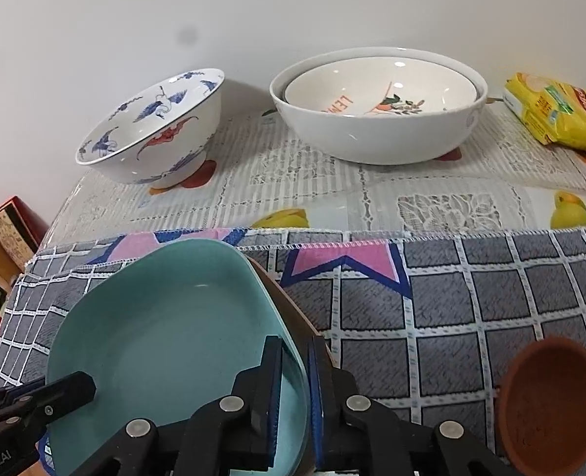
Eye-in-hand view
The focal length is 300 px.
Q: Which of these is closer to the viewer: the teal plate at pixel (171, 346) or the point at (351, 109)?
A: The teal plate at pixel (171, 346).
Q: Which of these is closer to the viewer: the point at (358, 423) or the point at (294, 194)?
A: The point at (358, 423).
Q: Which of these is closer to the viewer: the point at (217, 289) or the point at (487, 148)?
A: The point at (217, 289).
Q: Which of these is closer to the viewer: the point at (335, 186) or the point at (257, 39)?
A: The point at (335, 186).
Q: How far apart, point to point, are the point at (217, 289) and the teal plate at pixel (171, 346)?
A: 43 mm.
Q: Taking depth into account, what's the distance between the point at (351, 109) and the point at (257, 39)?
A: 147 mm.
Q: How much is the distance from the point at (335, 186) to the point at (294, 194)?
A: 34 mm.
